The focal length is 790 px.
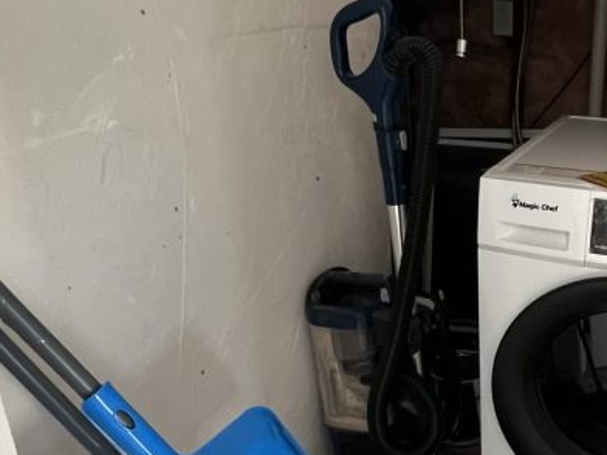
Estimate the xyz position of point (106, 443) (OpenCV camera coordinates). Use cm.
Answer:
(-20, 24, 96)

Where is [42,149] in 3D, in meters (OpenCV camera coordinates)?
(-0.28, -0.09, 1.04)

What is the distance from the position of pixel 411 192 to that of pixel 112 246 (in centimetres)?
46

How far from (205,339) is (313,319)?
0.26 meters

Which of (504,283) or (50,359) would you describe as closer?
(50,359)

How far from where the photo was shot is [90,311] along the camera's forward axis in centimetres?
112

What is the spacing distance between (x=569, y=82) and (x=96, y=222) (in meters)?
1.44

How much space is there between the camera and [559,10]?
204 cm

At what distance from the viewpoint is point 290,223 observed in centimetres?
149

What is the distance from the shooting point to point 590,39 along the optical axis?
2008 millimetres

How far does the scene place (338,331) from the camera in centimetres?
153

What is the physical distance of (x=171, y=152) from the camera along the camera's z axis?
122 cm

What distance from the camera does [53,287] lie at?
107cm

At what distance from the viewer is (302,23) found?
146cm

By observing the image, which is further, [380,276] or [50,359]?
[380,276]

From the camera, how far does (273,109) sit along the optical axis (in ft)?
4.65

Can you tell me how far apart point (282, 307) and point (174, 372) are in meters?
0.28

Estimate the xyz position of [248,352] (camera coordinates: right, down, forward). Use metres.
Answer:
(-0.08, 0.21, 1.42)

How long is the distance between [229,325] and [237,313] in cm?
3

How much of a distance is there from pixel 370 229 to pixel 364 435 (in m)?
0.44
